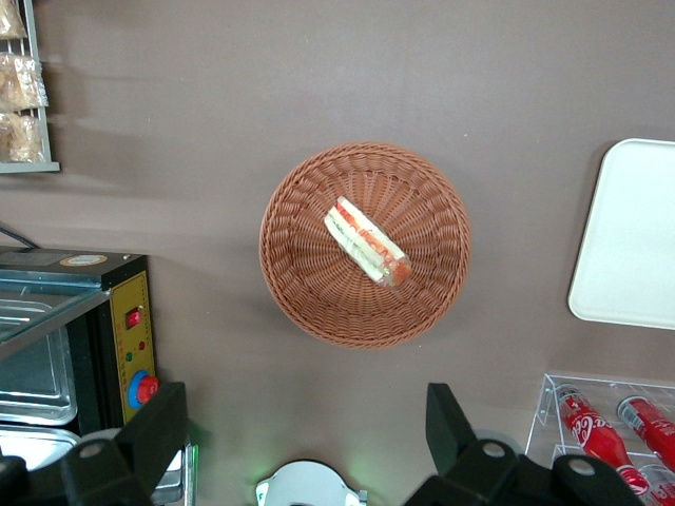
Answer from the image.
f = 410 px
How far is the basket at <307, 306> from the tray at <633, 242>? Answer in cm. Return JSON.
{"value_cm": 48.3}
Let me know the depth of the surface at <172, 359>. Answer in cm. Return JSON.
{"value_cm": 69.4}
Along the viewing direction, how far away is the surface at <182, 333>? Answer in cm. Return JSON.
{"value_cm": 67.9}
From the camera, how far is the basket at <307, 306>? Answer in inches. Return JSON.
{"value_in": 24.2}
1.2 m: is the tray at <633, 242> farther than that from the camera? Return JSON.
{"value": false}
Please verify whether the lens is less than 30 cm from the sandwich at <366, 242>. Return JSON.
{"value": false}
